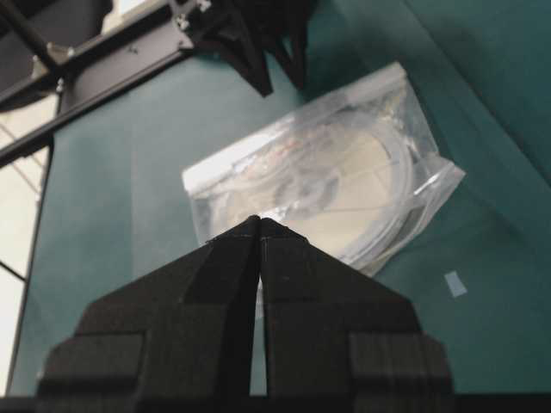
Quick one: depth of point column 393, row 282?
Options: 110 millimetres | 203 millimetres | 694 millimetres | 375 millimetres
375 millimetres
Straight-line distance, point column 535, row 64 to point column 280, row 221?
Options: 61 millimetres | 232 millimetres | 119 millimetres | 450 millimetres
232 millimetres
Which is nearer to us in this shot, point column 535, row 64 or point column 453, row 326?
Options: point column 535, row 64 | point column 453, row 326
point column 453, row 326
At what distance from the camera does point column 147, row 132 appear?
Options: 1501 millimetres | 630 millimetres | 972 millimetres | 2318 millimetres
630 millimetres
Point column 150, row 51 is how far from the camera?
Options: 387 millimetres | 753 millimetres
753 millimetres
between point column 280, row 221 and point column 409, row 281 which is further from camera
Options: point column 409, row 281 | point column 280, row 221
point column 280, row 221
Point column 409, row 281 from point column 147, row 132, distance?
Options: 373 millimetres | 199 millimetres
373 millimetres
